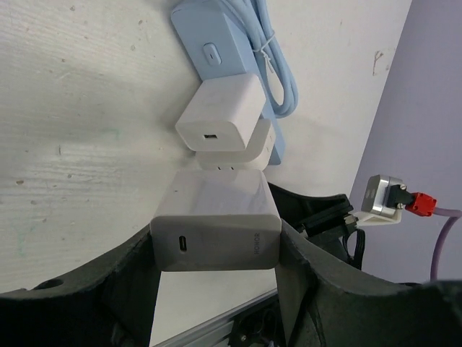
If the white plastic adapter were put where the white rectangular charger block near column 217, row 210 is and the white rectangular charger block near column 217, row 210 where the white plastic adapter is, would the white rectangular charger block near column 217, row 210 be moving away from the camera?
yes
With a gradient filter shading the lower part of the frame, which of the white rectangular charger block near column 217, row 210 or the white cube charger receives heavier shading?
the white rectangular charger block
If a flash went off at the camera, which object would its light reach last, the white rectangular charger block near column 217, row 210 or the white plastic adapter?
the white plastic adapter
